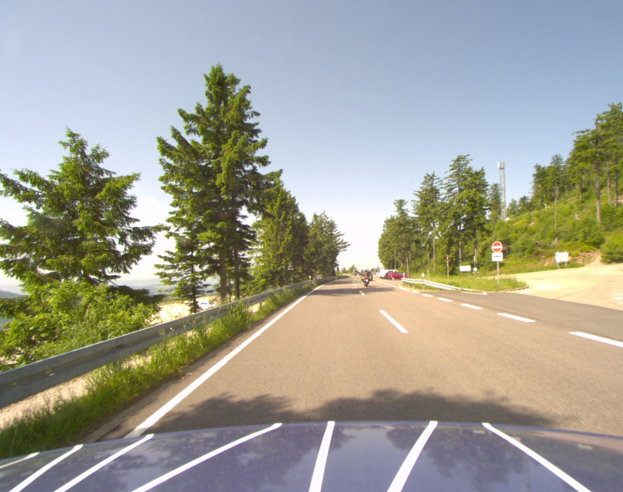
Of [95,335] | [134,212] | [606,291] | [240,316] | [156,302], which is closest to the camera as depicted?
[95,335]

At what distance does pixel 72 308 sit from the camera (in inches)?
267

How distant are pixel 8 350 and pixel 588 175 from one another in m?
65.0

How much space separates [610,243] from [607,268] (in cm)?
861

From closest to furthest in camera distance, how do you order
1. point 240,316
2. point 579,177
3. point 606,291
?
point 240,316 → point 606,291 → point 579,177

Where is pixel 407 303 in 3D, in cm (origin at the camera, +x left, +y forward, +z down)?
(-457, 1378, 271)

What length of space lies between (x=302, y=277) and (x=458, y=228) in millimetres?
27915

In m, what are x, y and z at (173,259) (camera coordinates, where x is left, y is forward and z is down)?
(7.77, 17.82, 0.81)

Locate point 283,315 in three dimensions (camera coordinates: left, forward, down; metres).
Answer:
(1.04, 11.37, 2.68)

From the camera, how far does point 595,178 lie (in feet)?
147

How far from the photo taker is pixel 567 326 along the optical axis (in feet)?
23.9

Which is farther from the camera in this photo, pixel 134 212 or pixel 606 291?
pixel 606 291

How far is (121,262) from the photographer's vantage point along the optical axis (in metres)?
9.54

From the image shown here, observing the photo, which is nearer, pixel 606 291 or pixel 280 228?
pixel 606 291

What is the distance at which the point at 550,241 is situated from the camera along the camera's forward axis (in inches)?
1781

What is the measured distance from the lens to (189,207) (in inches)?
727

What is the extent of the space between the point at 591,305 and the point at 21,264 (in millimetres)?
18559

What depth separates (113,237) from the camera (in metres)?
9.01

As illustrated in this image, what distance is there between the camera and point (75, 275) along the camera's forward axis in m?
8.76

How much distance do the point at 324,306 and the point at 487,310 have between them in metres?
6.74

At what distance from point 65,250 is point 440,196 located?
65.1m

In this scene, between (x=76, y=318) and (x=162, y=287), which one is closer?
(x=76, y=318)

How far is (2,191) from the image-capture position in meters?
8.58
